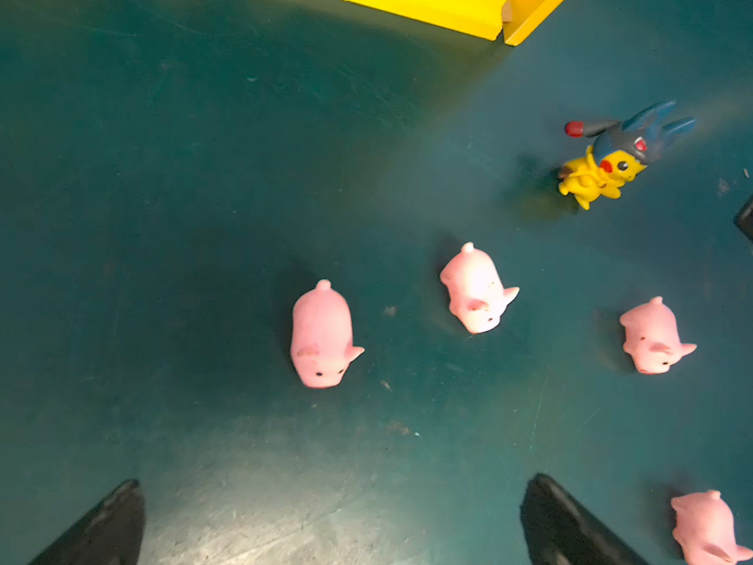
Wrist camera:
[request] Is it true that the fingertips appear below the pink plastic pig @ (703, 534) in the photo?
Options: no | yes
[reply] no
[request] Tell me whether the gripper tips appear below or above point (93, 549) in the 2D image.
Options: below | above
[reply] above
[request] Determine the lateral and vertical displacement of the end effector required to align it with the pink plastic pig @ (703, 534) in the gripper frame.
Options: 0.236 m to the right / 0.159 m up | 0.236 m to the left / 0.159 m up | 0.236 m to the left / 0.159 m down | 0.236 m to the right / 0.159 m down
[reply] 0.236 m to the right / 0.159 m down
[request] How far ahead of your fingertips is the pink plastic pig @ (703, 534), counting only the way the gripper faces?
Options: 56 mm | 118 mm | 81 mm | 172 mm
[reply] 81 mm
